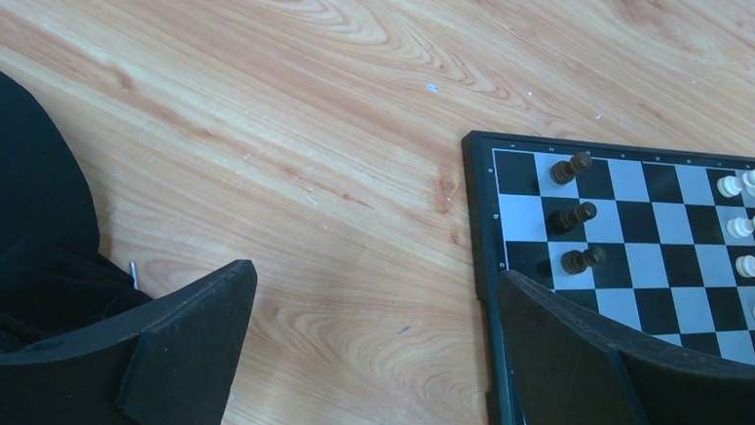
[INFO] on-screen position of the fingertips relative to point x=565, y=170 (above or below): below
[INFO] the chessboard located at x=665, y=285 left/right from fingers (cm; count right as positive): 20.2
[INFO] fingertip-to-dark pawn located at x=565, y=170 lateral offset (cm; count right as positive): 12.5
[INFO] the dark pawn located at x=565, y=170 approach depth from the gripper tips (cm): 12.8
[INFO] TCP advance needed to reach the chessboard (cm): 7.7
